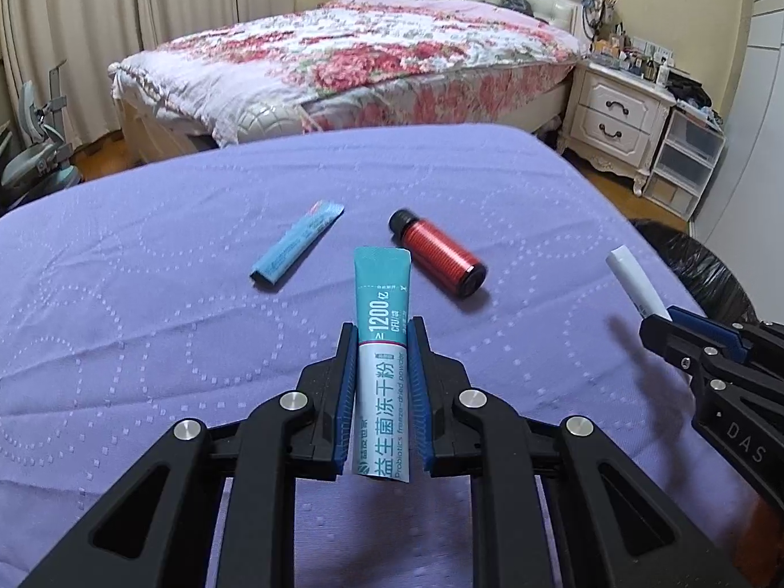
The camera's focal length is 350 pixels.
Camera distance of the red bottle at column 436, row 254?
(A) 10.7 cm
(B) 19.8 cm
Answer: B
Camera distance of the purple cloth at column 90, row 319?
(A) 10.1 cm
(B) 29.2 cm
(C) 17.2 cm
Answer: C
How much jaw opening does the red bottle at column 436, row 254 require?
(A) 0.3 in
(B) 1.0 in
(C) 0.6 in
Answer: B
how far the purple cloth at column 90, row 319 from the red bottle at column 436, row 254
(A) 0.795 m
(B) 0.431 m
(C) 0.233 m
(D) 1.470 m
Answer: C
